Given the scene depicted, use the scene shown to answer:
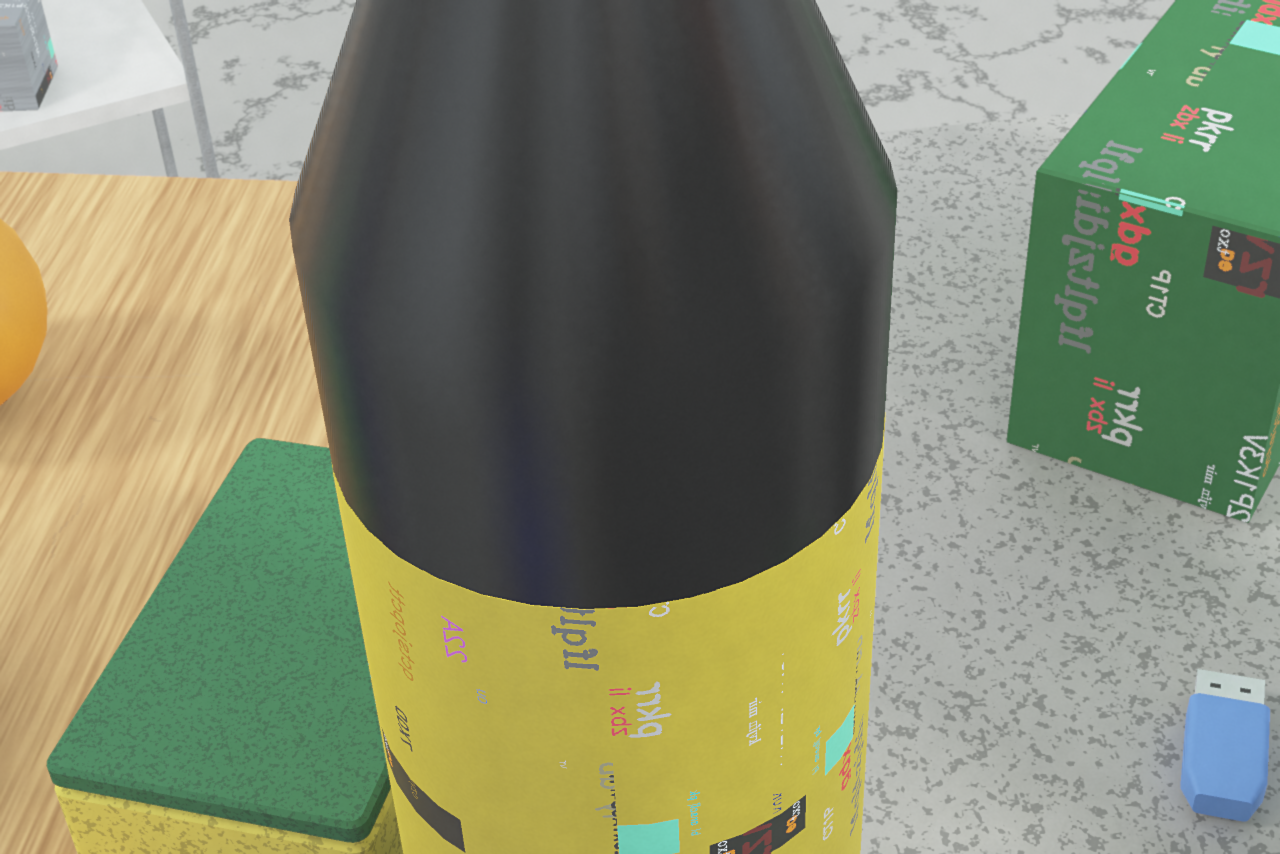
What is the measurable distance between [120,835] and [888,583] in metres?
0.18

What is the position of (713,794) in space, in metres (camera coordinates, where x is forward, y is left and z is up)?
(0.262, -0.010, -0.050)

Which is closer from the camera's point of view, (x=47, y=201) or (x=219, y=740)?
(x=219, y=740)

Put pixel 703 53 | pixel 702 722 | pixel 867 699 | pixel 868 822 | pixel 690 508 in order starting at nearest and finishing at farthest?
pixel 703 53 → pixel 690 508 → pixel 702 722 → pixel 867 699 → pixel 868 822

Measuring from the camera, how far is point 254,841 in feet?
1.19

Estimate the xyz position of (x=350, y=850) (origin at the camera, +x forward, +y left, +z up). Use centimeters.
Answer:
(35.8, 5.4, -7.9)

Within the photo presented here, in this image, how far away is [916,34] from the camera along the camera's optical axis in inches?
82.35

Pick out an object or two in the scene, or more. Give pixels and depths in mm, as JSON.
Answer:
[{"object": "sponge", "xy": [239, 689], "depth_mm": 380}]

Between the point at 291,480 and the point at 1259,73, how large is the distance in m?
0.25

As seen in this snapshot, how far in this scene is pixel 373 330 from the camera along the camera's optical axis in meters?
0.22

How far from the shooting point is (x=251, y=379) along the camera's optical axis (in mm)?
514

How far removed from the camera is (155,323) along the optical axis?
535 millimetres

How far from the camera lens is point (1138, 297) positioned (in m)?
0.44

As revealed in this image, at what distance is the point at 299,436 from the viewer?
495 millimetres

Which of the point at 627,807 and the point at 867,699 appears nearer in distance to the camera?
the point at 627,807

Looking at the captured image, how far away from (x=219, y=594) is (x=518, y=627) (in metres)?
0.18

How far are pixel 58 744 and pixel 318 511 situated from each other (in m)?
0.08

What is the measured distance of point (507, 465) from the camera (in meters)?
0.22
